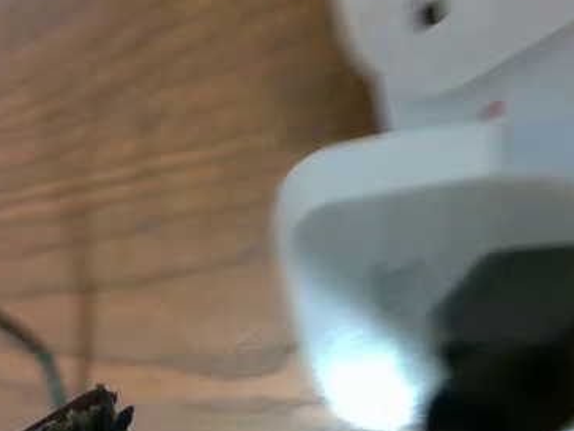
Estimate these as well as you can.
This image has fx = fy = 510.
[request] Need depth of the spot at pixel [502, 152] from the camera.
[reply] Around 0.063 meters.
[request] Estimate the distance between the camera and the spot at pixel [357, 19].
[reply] Its depth is about 0.093 meters.
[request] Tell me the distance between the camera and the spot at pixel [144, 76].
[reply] Around 0.160 meters.
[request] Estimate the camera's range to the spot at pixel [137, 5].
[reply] It's 0.154 meters away.
